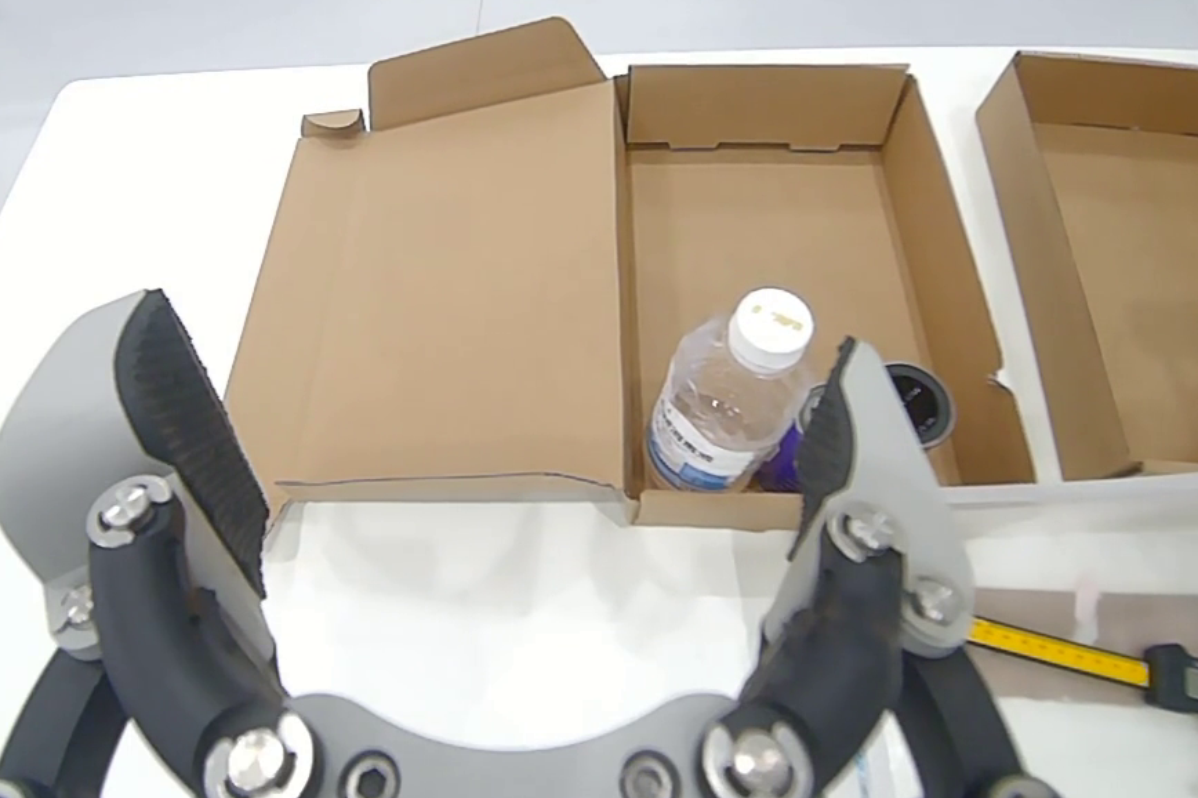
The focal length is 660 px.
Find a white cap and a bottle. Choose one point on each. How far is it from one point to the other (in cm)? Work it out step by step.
White cap: pixel (773, 326), depth ≈ 26.1 cm
Bottle: pixel (736, 381), depth ≈ 28.5 cm
Difference across the image ≈ 2.5 cm
Depth difference = 28.5 - 26.1 = 2.4 cm
Total distance = √(difference across the image² + depth difference²) = √(2.5² + 2.4²) = 3.5 cm
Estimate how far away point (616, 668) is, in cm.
37.0
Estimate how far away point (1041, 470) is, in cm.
40.2
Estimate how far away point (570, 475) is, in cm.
35.2
